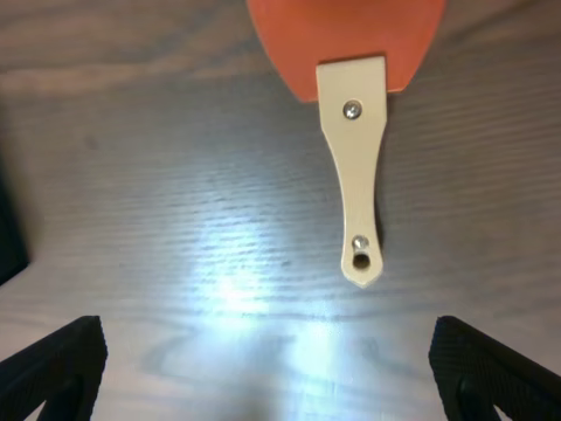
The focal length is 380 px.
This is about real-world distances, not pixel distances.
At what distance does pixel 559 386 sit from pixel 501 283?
0.638ft

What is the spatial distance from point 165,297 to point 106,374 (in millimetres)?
104

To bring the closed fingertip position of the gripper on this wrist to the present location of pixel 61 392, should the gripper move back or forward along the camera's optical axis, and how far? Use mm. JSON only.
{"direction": "back", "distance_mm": 19}

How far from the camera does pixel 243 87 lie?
0.216 metres

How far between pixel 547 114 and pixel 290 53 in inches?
5.37

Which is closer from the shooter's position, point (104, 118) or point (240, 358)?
point (104, 118)

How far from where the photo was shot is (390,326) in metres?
0.257

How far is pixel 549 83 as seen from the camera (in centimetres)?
19.4

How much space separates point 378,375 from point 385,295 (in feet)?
0.221

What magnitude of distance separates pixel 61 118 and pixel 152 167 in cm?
6.7

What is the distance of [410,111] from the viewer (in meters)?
0.208

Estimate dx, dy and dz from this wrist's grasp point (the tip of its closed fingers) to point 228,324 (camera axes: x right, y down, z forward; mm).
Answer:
(-34, 49, 181)

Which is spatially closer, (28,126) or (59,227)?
(28,126)

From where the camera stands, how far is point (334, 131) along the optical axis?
201 mm

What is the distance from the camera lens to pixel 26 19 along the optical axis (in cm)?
21.9

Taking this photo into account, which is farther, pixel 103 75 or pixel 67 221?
pixel 67 221

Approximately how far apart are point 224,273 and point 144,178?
0.274 feet

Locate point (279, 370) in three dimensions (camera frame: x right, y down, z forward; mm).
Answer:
(-1, 120, 284)

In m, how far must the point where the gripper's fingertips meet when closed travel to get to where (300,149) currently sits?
0.148

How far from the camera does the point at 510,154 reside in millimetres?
209

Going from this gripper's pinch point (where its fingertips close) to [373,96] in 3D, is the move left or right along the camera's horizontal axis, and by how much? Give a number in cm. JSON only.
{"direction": "right", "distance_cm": 5.1}

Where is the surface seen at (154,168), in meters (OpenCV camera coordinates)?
(-0.081, -0.027, 0.241)

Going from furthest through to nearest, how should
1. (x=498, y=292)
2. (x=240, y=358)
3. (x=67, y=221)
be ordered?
(x=240, y=358), (x=67, y=221), (x=498, y=292)

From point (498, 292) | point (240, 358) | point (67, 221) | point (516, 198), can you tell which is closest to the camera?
point (516, 198)

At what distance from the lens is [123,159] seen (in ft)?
0.793

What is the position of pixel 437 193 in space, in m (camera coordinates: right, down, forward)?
(0.090, -0.010, 0.221)

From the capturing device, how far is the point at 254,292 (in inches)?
10.35
